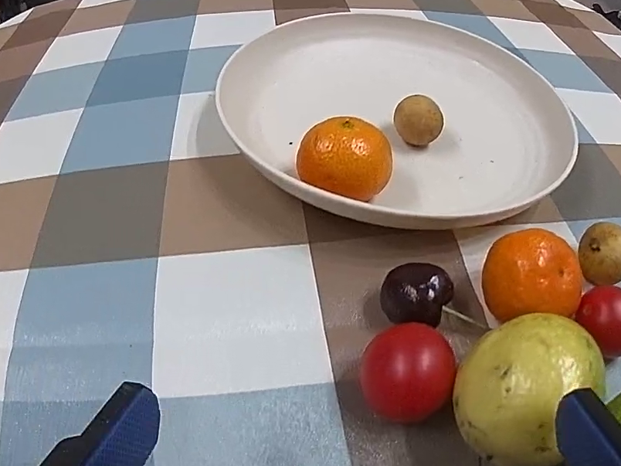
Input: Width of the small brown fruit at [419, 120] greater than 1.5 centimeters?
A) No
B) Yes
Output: B
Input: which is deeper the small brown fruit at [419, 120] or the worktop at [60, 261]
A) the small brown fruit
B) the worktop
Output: A
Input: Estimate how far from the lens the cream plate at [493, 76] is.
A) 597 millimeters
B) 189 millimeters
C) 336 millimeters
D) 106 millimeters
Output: C
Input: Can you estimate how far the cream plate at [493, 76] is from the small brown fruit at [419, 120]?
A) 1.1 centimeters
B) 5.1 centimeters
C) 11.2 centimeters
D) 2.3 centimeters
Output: C
